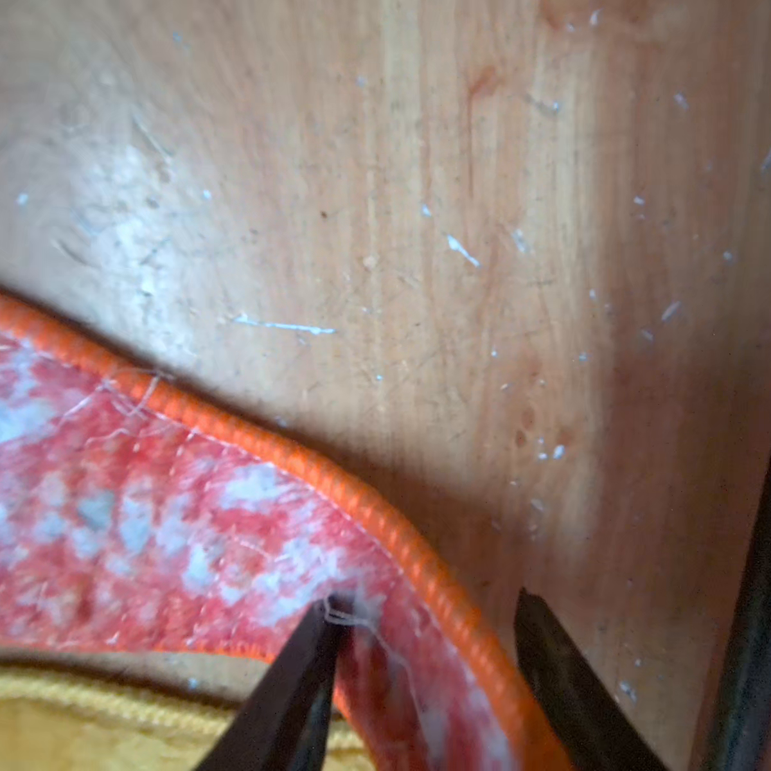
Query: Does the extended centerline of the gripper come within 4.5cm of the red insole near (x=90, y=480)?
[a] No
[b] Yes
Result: [a]
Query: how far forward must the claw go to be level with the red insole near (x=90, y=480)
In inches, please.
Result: 0.5in
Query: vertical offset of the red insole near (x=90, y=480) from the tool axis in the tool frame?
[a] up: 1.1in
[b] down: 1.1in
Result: [a]
